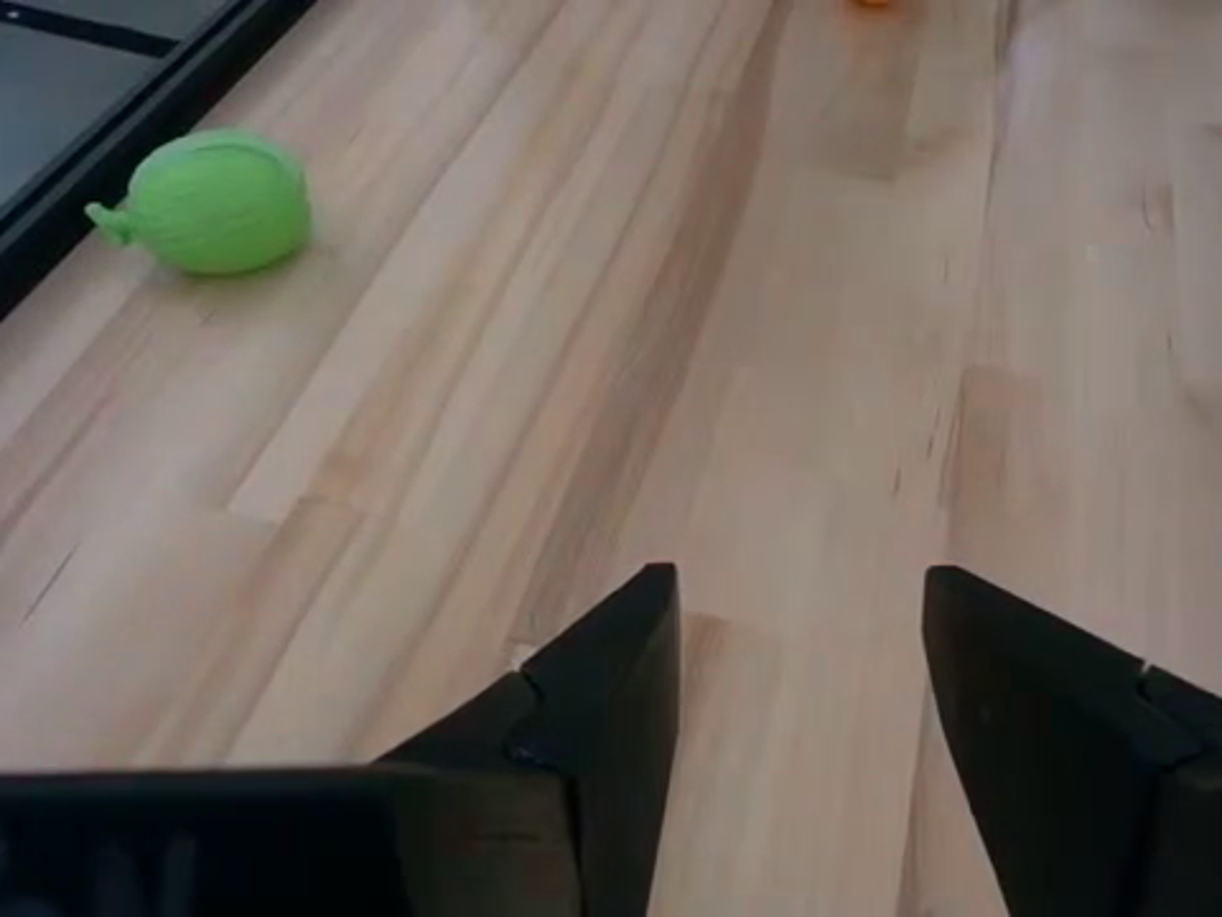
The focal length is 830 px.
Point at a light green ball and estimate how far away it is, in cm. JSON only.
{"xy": [220, 212], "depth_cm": 32.9}
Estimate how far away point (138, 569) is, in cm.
27.9
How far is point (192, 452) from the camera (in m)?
0.304
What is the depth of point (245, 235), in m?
0.336
